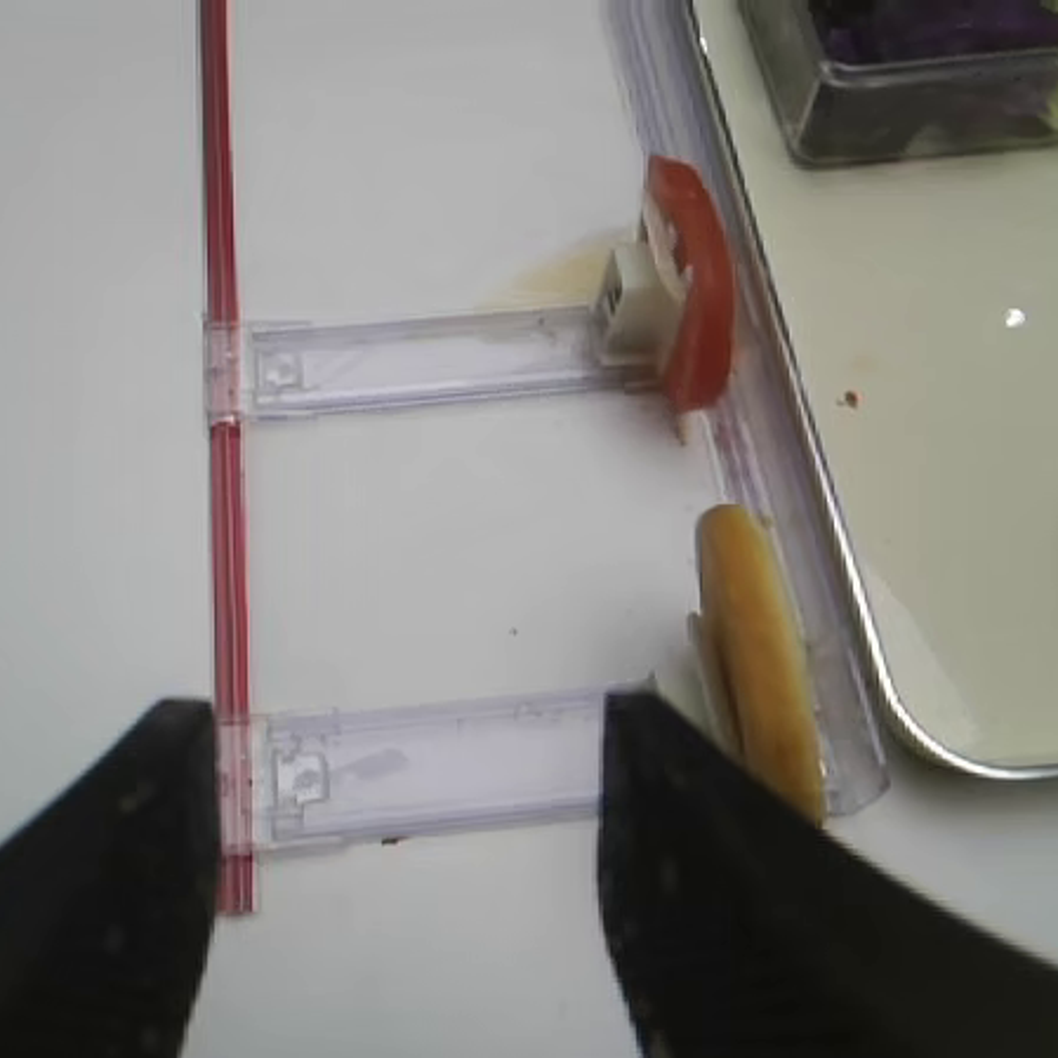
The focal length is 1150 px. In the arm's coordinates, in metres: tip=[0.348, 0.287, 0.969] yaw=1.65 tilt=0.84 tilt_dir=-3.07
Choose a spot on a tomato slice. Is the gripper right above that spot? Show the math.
Tomato slice: pixel (696, 378)
Spot straight below the gripper: (396, 976)
Error right in the image: about 0.091 m
Error up in the image: about 0.164 m
Image right, in the arm's axes = (cos(yaw), sin(yaw)) = (cos(1.65), sin(1.65)) = (-0.079, 0.997)
Image up, in the arm's axes = (-sin(yaw), cos(yaw)) = (-0.997, -0.079)
Move = error right * image right + error up * image up = 0.091 * (-0.079, 0.997) + 0.164 * (-0.997, -0.079) = (-0.171, 0.078) m
Goal = tip + move = (0.348, 0.287) + (-0.171, 0.078) = (0.177, 0.365) m
Distance to move = sqrt((-0.171)^2 + 0.078^2) = 0.188 m
Lined up (within 0.02 m)? 0.188 >= 0.02, so no
